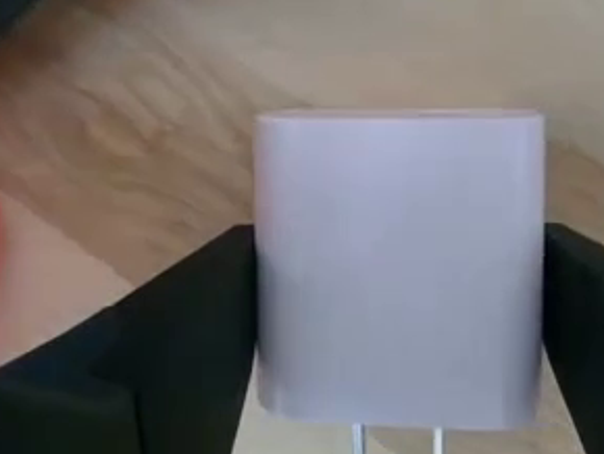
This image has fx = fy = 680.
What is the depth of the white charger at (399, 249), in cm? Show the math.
True span: about 4.5 cm
Opposite edges: (399, 113), (399, 425)
Span in the image = 425 - 113 = 312 px
Depth = focal length * true span / span in the image = 680 * 4.5 / 312 = 9.8 cm
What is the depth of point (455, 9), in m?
0.12
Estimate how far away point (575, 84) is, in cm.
11.7
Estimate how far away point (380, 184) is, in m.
0.10
